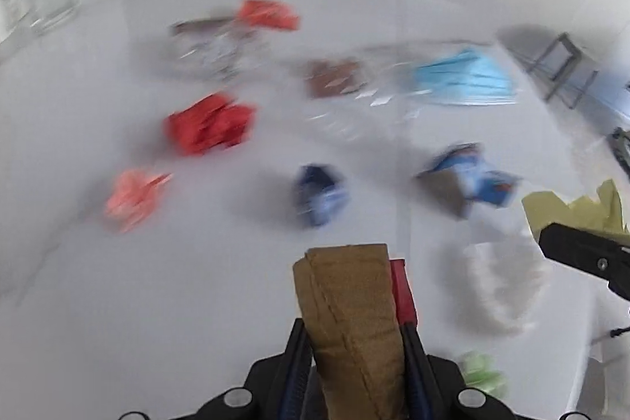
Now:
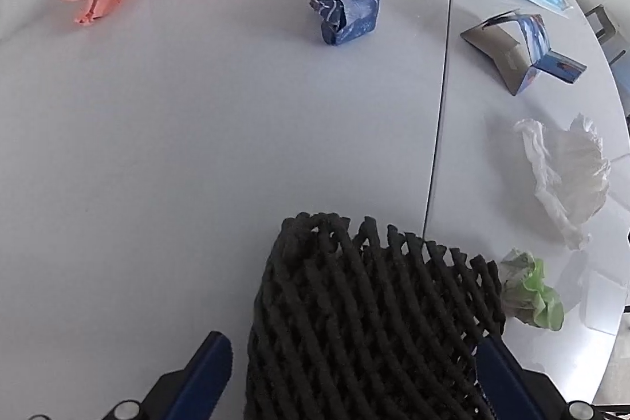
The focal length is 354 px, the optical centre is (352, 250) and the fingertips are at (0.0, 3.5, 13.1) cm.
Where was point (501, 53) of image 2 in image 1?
[445, 191]
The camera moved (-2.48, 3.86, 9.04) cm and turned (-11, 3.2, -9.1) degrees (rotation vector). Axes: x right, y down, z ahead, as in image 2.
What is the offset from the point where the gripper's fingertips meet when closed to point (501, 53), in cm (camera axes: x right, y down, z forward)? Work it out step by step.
Same point in image 1: (445, 191)
Lens distortion: too large to triangulate
Depth ≈ 20.0 cm
Right of the camera ≈ 10.2 cm
Down from the camera ≈ -13.5 cm
Offset = (right, down, depth) − fingertips = (10.2, -13.5, 20.0) − (0.0, 3.5, 13.1) = (10.2, -17.0, 6.9) cm
If I closed now, would that point be between the fingertips? no
